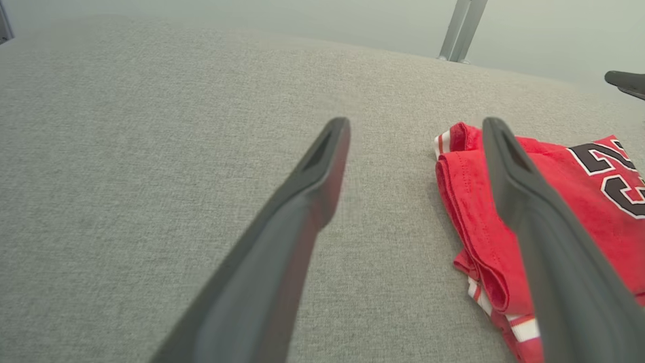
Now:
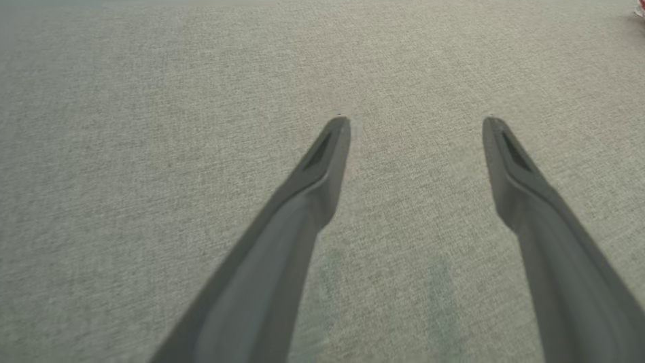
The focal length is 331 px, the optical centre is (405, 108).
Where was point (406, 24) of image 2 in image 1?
[465, 88]
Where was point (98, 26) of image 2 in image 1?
[288, 46]
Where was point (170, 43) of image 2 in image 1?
[328, 65]
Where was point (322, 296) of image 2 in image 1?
[394, 194]
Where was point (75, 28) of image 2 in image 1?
[276, 44]
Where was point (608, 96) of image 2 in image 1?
hidden
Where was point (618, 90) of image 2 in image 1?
hidden
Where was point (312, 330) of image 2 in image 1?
[387, 205]
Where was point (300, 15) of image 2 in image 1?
[400, 68]
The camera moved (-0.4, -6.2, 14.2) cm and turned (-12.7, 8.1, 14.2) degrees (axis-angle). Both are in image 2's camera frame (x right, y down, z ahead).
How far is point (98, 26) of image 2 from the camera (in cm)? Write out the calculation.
In image 1: (288, 46)
Lens distortion: too large to triangulate
Depth by eye ≈ 24.4 cm
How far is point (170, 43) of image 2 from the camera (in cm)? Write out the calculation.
In image 1: (328, 65)
Lens distortion: small
Corrected for the turn = (328, 65) rotated by (12.7, -8.1, -14.2) degrees = (253, 13)
Parallax in x = 253 - 170 = 83 px
Pixels from centre = 253 - 405 = -152 px
Depth = (focal length · move right - pixels from centre · move ahead) / parallax = (331 · (-0.4) - (-152) · 14.2) / 83 = (-132.4 - (-2158.4)) / 83 = 2026 / 83 = 24.4 cm
